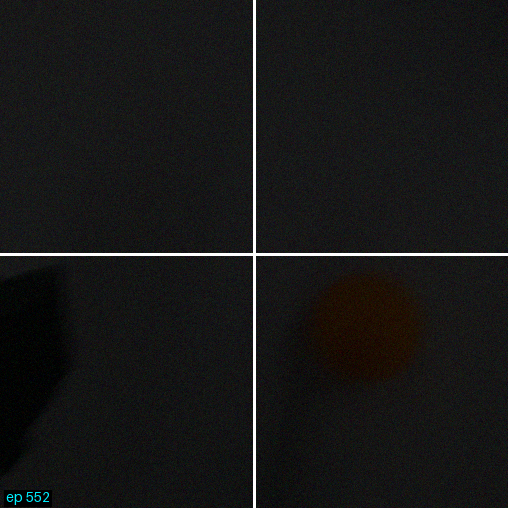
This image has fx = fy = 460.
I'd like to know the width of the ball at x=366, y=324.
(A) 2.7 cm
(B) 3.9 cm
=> (B) 3.9 cm
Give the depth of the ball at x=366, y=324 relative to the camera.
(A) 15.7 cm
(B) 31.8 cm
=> (A) 15.7 cm
